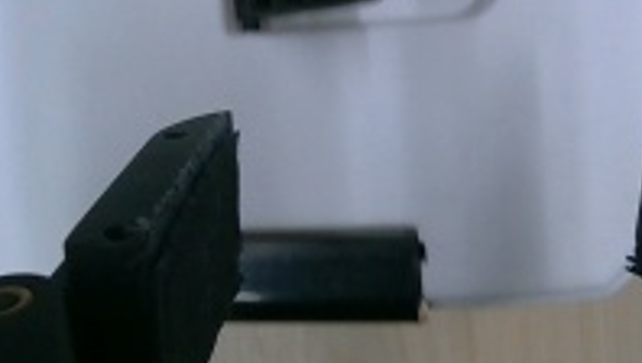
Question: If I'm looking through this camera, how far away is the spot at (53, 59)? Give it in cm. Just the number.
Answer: 16.4

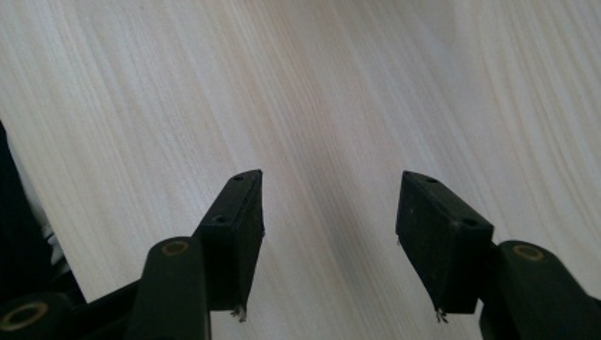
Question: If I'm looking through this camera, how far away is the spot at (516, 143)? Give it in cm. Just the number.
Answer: 16.7

